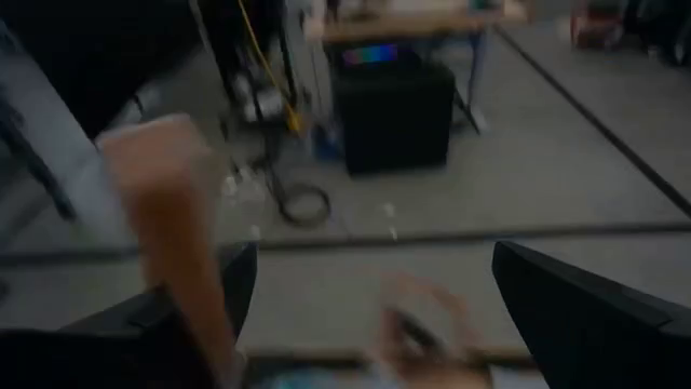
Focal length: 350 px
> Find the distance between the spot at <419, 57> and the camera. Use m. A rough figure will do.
2.0 meters.
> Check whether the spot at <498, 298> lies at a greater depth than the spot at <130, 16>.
No.
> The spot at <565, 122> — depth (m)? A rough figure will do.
2.5 meters.
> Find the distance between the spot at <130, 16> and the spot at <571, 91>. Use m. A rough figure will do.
3.4 meters.
